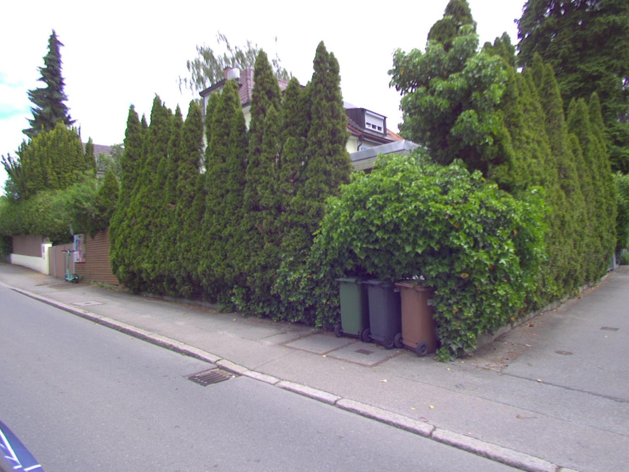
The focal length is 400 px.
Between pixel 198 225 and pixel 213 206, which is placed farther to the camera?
pixel 198 225

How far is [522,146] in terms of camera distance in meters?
5.73

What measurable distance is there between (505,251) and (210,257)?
5.64m

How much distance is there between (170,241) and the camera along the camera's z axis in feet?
31.0

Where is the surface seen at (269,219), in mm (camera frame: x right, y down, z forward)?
(-798, -282, 7068)

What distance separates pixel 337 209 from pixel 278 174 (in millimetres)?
1965

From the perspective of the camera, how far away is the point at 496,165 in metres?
5.46

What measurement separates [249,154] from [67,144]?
1570cm

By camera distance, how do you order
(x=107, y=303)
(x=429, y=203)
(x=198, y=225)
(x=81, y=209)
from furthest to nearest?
(x=81, y=209) → (x=107, y=303) → (x=198, y=225) → (x=429, y=203)

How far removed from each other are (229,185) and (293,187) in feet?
5.36

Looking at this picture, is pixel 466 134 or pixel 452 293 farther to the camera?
pixel 466 134

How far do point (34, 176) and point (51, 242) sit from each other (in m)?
3.01

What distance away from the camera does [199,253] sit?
8.57 metres

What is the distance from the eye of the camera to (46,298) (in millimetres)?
10966

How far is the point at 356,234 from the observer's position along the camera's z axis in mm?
5337

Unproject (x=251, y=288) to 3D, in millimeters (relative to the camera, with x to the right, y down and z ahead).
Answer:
(-1202, 974, 7659)

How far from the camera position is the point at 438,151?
5732 mm

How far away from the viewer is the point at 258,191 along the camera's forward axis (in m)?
7.15

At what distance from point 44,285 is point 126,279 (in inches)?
251

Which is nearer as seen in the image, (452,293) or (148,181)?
(452,293)

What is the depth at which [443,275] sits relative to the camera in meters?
4.89

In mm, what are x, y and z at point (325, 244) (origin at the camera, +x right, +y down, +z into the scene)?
(172, 126, 5938)

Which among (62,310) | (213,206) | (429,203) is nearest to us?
(429,203)
